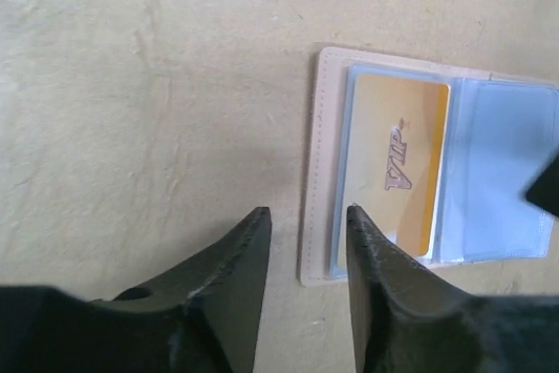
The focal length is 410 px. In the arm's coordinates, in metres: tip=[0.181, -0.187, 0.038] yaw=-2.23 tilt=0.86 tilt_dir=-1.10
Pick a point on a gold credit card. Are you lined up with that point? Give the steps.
Gold credit card: pixel (399, 119)
Where the gripper would land if lowered vertically: (282, 201)
Offset right in the image ≈ 0.058 m
Offset up in the image ≈ 0.034 m
Image right, in the arm's axes = (cos(yaw), sin(yaw)) = (cos(-2.23), sin(-2.23)) = (-0.612, -0.790)
Image up, in the arm's axes = (-sin(yaw), cos(yaw)) = (0.790, -0.612)
Move = offset right · image right + offset up · image up = 0.058 · (-0.612, -0.790) + 0.034 · (0.790, -0.612) = (-0.009, -0.067) m
Goal = tip + move = (0.181, -0.187) + (-0.009, -0.067) = (0.172, -0.254) m
Distance to move = √((-0.009)² + (-0.067)²) = 0.068 m
Lined up (within 0.02 m)? 0.068 ≥ 0.02, so no
